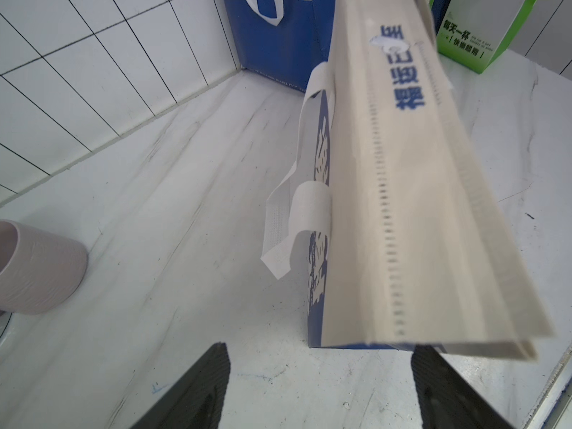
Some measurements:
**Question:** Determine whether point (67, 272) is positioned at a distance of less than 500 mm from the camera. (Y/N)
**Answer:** Y

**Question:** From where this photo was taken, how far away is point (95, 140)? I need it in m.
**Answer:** 0.489 m

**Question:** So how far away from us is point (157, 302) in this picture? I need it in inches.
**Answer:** 13.3 in

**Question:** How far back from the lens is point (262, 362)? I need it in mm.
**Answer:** 290 mm

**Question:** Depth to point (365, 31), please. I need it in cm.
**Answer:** 10.6 cm

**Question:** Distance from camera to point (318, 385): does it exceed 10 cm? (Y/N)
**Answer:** Y

